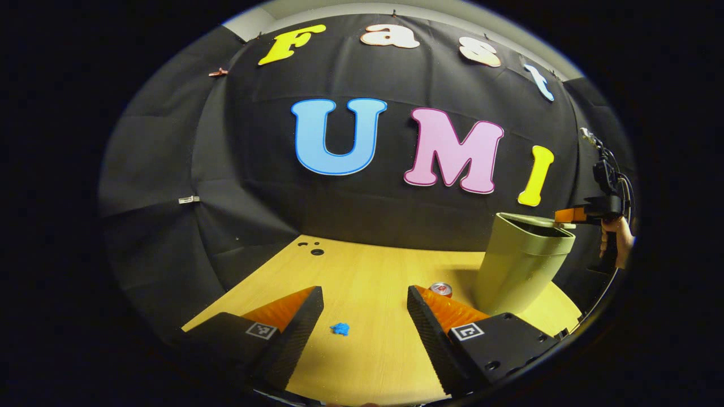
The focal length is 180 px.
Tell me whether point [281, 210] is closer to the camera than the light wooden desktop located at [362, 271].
No
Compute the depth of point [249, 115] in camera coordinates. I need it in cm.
Roughly 55.4 cm.
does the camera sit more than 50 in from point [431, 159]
No
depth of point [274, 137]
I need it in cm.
I'd estimate 58.7 cm.
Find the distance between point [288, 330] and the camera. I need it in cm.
Its depth is about 7.5 cm.
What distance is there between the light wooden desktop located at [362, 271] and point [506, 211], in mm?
The distance is about 602 mm.
